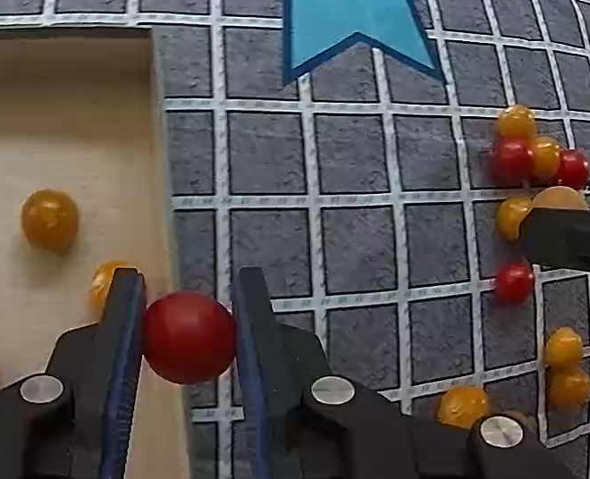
Point (332,256) and point (519,372): distance? Report lengths in cm. Digits only.
11.5

what depth is point (332,256) at
Report lengths in cm. Digits only.
23.5

hey which is further back, point (37,354) or point (115,406)
point (37,354)

does the camera sit more than 50 cm from point (476,150)
Reply YES or NO.
NO.

